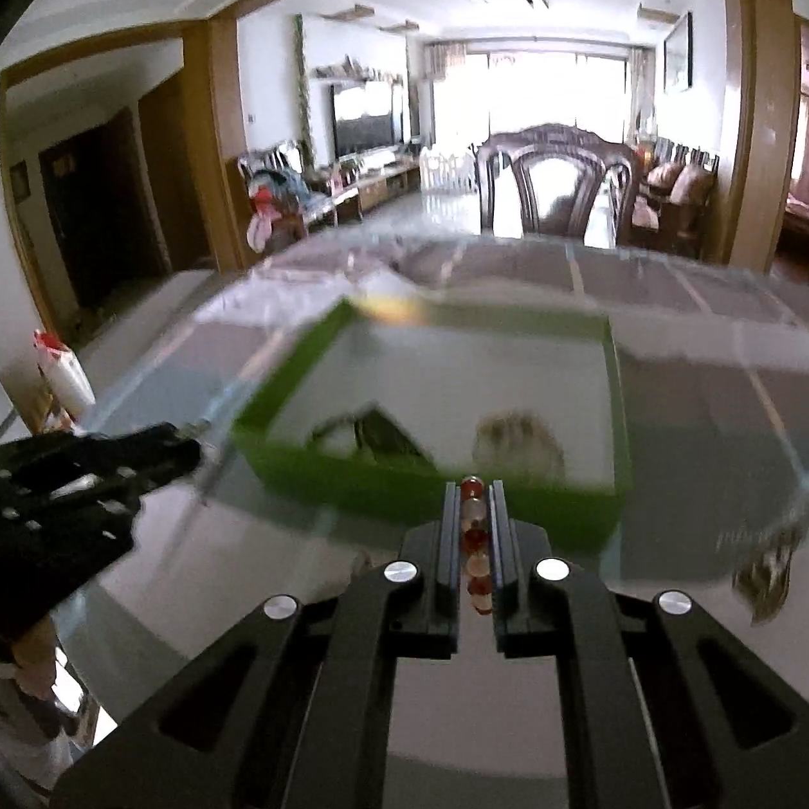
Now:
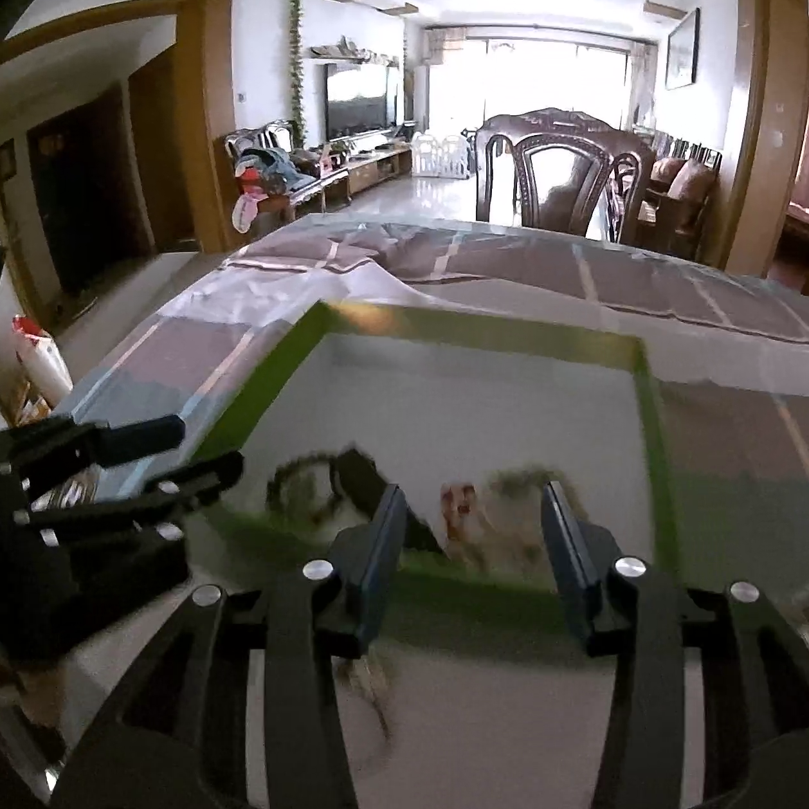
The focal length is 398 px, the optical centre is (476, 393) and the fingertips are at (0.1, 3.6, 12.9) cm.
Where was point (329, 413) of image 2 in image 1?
[353, 385]
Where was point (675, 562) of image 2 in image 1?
[634, 494]
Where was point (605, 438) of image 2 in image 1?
[580, 396]
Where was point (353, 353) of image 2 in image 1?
[372, 340]
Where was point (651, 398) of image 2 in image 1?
[614, 358]
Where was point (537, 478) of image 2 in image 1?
[524, 425]
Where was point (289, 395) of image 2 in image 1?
[318, 375]
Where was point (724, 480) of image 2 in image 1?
[691, 432]
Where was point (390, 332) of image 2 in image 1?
[404, 323]
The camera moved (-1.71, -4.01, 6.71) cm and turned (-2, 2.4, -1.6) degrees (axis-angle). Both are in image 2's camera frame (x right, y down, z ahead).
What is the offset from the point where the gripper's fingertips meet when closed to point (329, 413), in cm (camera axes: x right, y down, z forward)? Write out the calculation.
Same point in image 1: (353, 385)
Lens distortion: small
Corrected for the turn = (353, 385) rotated by (2, -2.4, 1.6) degrees = (335, 367)
Disparity in y = 367 − 413 = -46 px
Pixels from centre = 367 − 393 = -26 px
Depth = (focal length × move down − pixels from centre × move ahead) ÷ disparity = (398 × (-4.01) − (-26) × 6.71) ÷ (-46) = (-1595.98 − (-174.46)) ÷ (-46) = -1421.52 ÷ (-46) = 30.9 cm
Right of the camera ≈ -12.0 cm
Down from the camera ≈ 1.7 cm
Offset = (right, down, depth) − fingertips = (-12.0, 1.7, 30.9) − (0.1, 3.6, 12.9) = (-12.1, -1.9, 18.0) cm
Would closing now pinch that exact spot? no
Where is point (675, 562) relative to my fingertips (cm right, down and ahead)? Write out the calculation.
Same point in image 1: (634, 494)
Lens distortion: too large to triangulate
Estimated depth ≈ 16.2 cm
Right of the camera ≈ 9.6 cm
Down from the camera ≈ 8.2 cm
Offset = (right, down, depth) − fingertips = (9.6, 8.2, 16.2) − (0.1, 3.6, 12.9) = (9.5, 4.6, 3.3) cm
Would closing now pinch that exact spot? no
